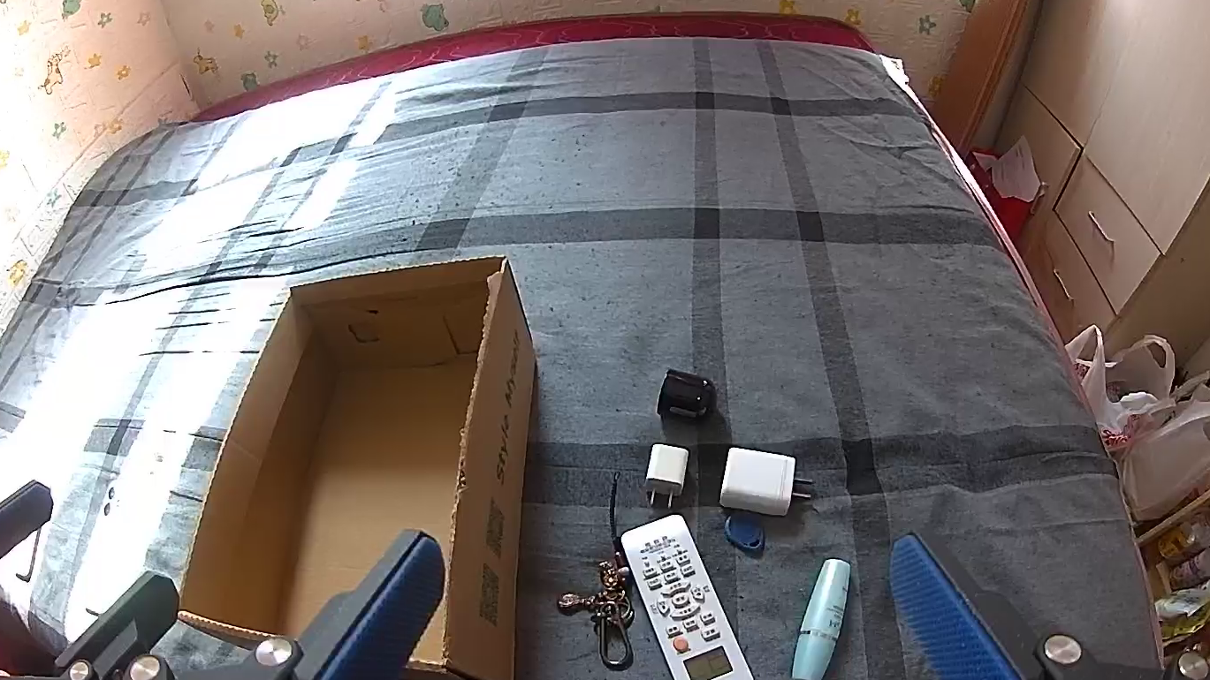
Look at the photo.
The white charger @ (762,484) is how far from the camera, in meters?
0.380 m, roughly.
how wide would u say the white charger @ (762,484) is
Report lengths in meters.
Around 0.044 m across.
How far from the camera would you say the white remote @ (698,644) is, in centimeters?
The white remote @ (698,644) sits about 32.2 cm away.
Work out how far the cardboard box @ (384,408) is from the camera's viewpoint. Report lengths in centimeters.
Roughly 44.6 cm.
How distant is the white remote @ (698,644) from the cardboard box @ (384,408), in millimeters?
The distance is about 337 mm.
